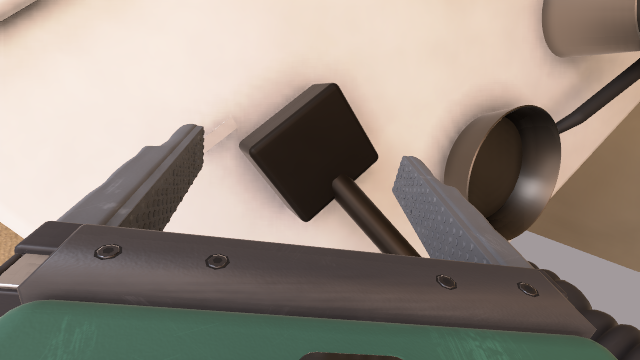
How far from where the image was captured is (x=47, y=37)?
0.763ft

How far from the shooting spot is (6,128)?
234 millimetres

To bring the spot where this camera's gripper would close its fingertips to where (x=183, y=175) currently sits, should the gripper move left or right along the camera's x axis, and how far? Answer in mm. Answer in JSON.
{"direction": "left", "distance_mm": 51}

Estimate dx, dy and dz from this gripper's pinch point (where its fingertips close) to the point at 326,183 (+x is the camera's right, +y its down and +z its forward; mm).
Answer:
(15, 14, 115)

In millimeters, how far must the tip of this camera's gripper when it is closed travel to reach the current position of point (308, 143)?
101

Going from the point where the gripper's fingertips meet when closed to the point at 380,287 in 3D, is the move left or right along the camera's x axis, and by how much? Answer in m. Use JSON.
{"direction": "right", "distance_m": 0.022}

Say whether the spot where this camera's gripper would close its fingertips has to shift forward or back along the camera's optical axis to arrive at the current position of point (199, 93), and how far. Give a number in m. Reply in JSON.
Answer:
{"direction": "forward", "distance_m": 0.098}

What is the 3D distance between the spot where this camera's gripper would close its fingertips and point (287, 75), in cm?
15.7

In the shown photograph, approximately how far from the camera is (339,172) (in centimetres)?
30.4

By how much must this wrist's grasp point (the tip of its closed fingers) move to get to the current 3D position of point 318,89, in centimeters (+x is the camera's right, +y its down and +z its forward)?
(0.8, -7.0, 10.6)

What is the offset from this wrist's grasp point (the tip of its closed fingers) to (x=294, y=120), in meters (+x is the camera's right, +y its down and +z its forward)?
(-0.013, -0.039, 0.089)

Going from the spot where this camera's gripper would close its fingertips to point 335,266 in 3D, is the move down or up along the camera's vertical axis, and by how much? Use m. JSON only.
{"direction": "down", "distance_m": 0.030}

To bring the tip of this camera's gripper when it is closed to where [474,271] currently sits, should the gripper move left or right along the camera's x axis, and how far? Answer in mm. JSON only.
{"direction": "right", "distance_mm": 46}

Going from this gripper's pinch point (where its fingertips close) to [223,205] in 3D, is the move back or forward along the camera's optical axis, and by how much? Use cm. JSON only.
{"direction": "forward", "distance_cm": 13.0}

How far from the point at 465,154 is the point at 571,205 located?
120.6cm

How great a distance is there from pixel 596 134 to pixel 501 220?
27.4 centimetres

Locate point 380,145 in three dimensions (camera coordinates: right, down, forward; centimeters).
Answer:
(7.0, -4.0, 37.8)

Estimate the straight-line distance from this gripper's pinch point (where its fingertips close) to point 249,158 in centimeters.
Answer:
11.6

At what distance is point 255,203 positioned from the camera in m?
0.328

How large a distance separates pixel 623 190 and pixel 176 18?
1.367 m
